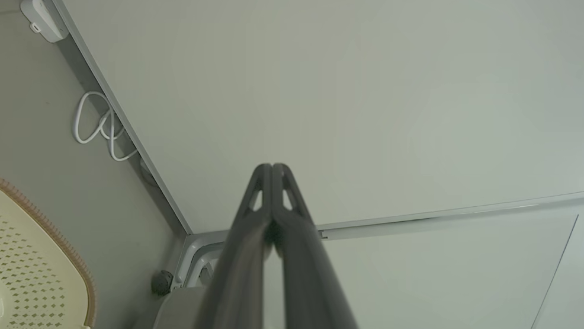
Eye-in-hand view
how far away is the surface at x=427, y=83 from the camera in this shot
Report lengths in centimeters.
63.3 centimeters
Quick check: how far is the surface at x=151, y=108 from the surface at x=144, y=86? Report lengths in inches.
2.2 inches
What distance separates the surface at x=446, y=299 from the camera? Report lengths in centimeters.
110.3 centimeters
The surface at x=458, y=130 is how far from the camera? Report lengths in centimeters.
69.7 centimeters
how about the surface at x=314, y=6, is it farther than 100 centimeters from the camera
no
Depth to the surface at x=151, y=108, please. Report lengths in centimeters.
67.7 centimeters
